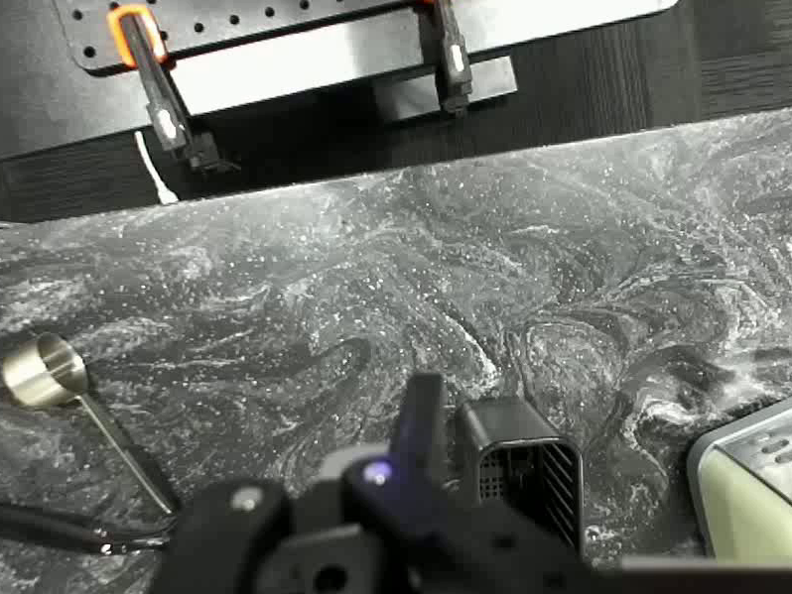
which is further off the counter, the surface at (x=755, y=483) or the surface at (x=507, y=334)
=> the surface at (x=755, y=483)
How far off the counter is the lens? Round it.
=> 50 centimeters
